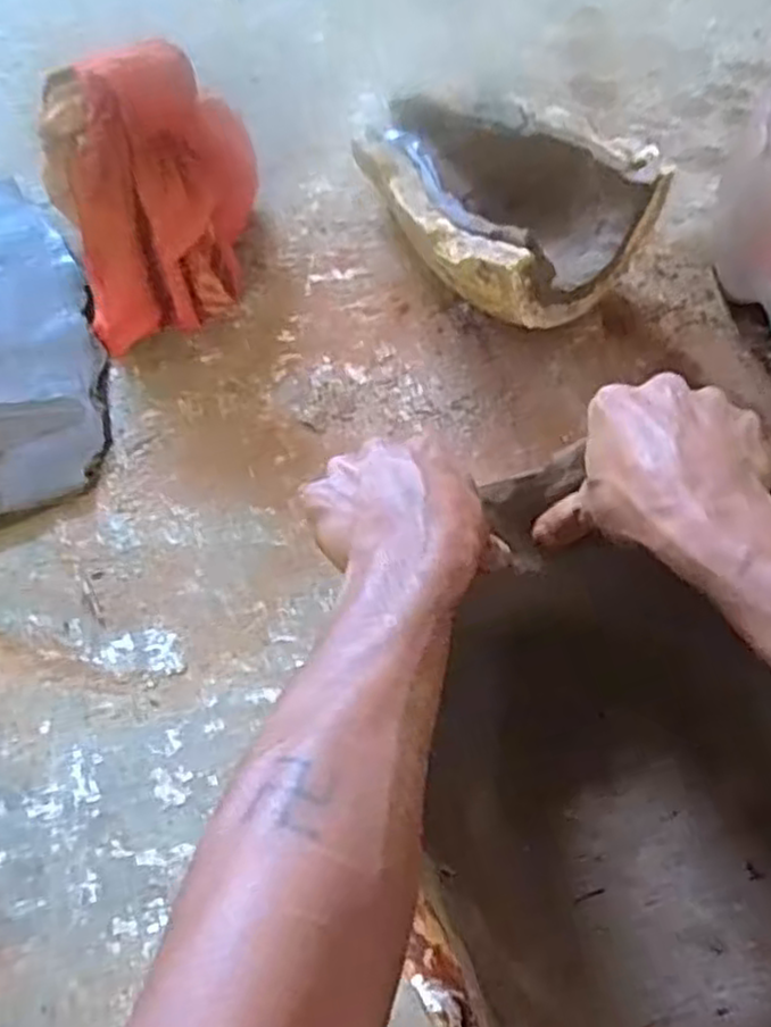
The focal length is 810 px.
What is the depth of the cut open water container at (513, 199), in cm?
64.1
